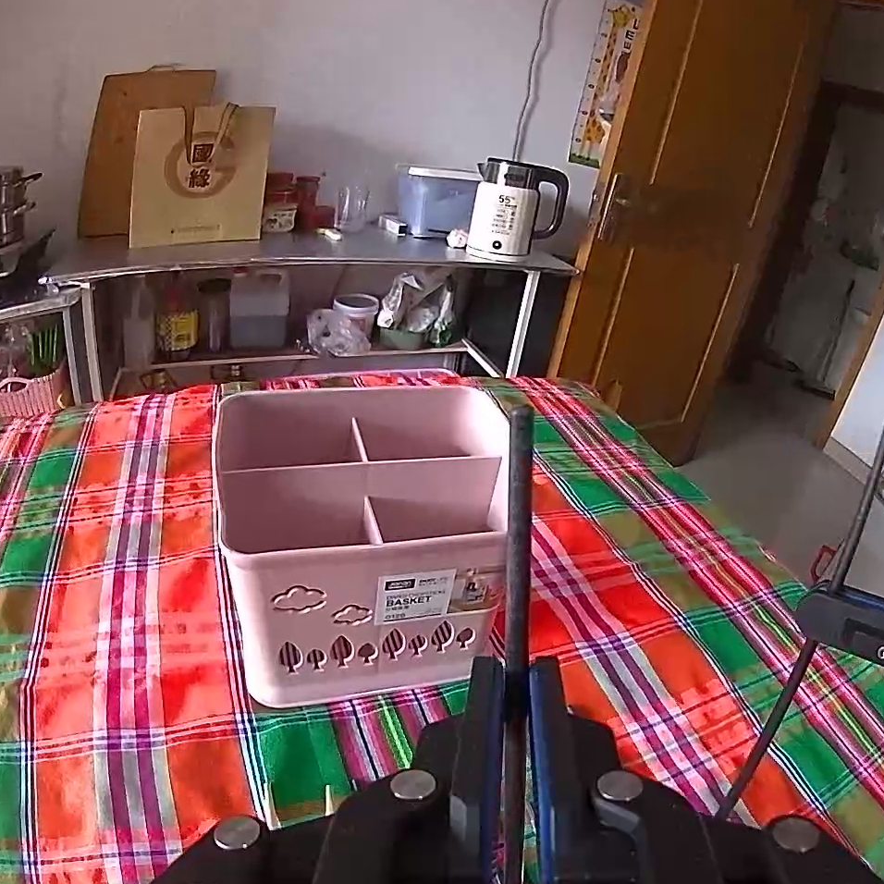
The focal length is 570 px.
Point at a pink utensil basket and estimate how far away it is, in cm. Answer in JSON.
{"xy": [359, 502], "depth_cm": 28.0}
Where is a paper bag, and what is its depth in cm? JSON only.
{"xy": [200, 160], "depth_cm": 87.6}
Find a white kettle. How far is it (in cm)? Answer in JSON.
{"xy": [503, 227], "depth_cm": 114.1}
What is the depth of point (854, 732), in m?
0.343
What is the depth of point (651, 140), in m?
1.143
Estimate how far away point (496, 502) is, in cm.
30.3
